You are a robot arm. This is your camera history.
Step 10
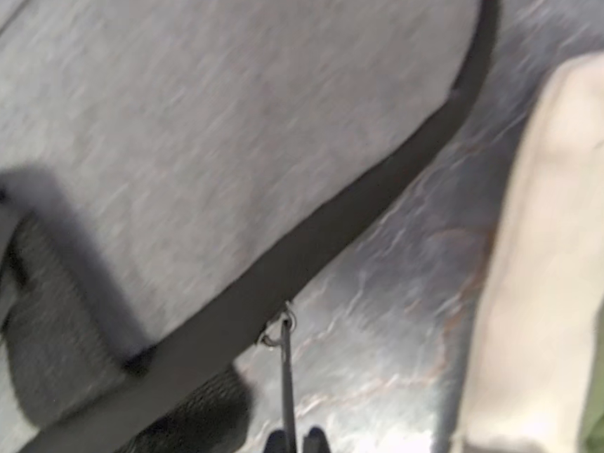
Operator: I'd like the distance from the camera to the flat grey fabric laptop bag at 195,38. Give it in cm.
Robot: 10.5 cm.
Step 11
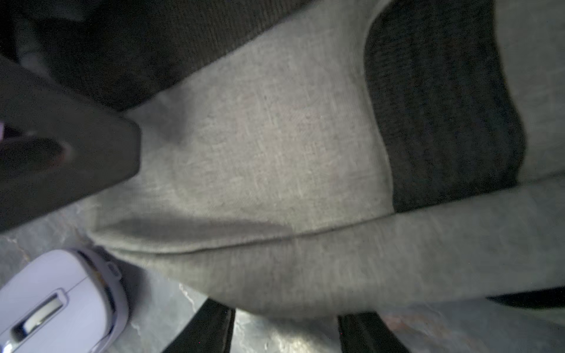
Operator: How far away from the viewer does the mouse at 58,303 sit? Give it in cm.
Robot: 9.5 cm.
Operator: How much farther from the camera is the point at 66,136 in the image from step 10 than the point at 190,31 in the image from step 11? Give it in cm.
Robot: 2.7 cm.
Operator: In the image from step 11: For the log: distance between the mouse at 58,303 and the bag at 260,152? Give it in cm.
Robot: 11.9 cm.
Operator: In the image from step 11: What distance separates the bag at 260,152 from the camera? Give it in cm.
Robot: 7.9 cm.
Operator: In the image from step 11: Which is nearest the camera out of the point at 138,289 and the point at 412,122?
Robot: The point at 412,122.
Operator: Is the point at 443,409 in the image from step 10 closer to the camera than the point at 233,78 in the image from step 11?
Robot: No.
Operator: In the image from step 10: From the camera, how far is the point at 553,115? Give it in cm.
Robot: 9.0 cm.
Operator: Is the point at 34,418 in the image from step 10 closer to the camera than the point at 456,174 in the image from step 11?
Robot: No.
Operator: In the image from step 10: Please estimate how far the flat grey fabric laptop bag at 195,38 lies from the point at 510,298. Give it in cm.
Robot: 8.6 cm.
